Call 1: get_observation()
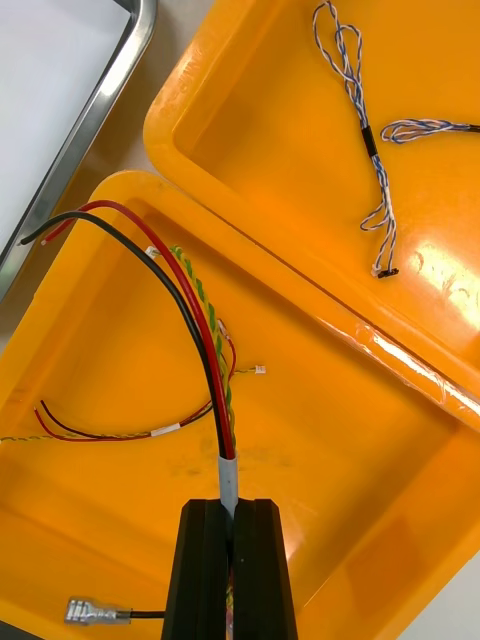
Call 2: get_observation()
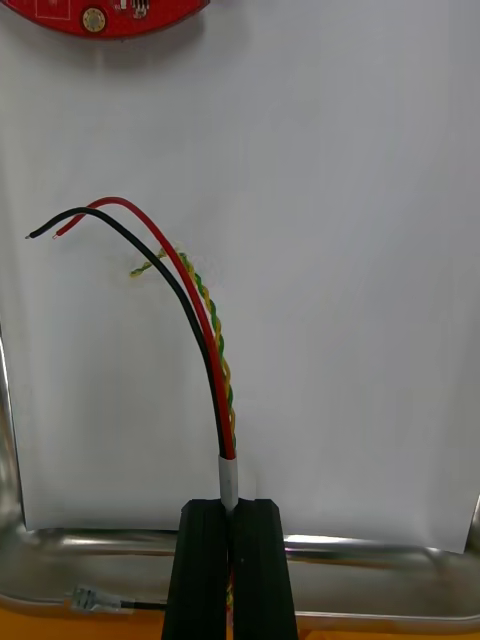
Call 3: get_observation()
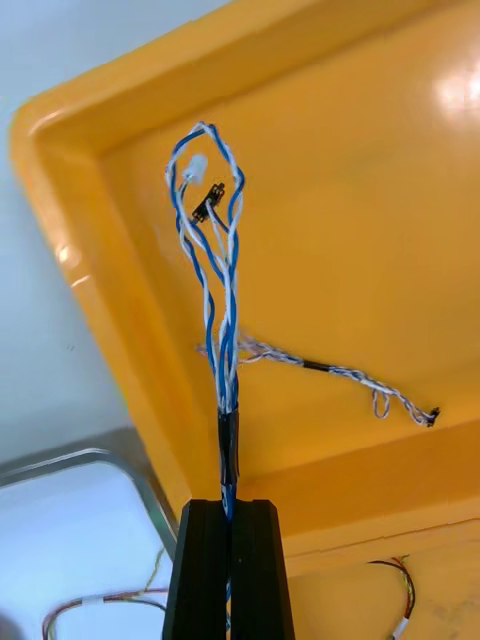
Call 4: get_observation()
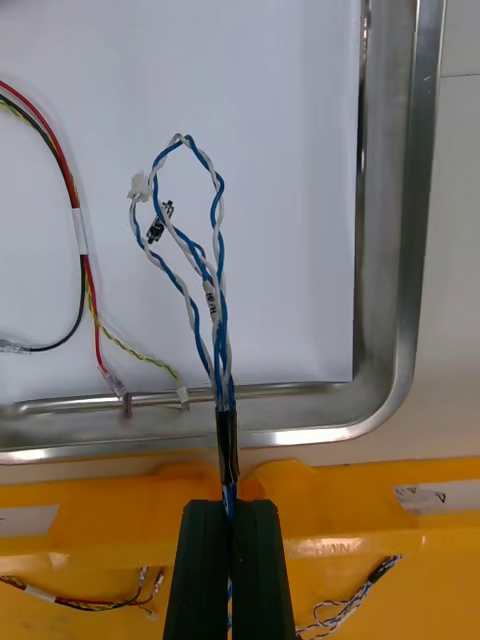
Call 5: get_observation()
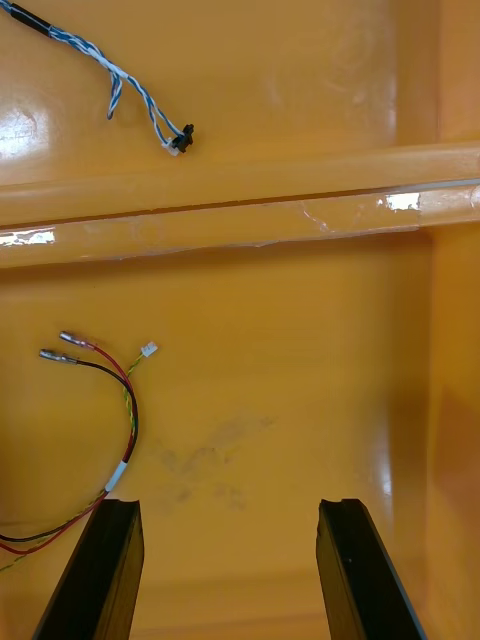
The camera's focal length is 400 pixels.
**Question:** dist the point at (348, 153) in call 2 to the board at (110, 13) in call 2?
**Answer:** 3.2 inches.

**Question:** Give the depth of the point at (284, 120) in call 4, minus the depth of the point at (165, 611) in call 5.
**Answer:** -3.8 inches.

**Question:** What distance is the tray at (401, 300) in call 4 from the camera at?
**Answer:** 7.2 inches.

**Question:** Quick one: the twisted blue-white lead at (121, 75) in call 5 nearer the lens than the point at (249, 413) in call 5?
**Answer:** Yes.

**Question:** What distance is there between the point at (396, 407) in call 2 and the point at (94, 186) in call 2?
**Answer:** 5.8 inches.

